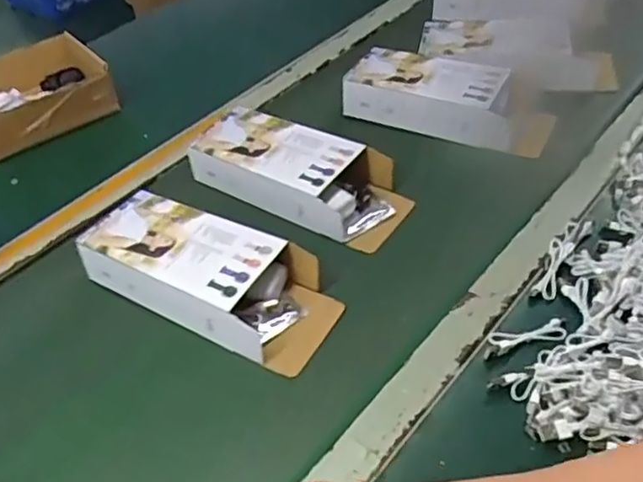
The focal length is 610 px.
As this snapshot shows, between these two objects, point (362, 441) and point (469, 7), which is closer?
point (362, 441)

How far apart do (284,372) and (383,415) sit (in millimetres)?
98

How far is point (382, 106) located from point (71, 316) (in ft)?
1.45

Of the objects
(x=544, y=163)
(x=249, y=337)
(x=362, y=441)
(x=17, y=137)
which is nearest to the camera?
(x=362, y=441)

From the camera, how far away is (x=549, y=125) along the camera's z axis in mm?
732

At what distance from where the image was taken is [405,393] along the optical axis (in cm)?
50.0

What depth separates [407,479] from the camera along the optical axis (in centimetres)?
45.8

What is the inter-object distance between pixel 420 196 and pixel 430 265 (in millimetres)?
78

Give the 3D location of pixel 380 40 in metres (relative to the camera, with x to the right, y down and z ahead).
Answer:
(0.093, -0.315, 0.981)

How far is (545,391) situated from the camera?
0.48 m

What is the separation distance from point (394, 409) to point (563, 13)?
738 millimetres

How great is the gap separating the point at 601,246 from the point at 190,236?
390 mm

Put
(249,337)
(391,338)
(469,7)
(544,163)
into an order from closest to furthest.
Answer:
(249,337) → (391,338) → (544,163) → (469,7)

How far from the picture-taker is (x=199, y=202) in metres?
0.75

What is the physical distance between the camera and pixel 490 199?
691 millimetres

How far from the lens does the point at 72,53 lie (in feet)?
3.11

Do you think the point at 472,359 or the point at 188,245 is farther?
the point at 188,245

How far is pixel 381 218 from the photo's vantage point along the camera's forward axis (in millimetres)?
663

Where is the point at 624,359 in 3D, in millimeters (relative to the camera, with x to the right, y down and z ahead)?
(218, 85, 440)

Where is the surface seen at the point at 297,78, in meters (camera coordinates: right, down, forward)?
(-0.034, -0.234, 0.896)

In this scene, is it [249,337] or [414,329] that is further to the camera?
[414,329]

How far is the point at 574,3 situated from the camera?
0.96 metres

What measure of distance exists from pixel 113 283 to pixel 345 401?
0.26 meters
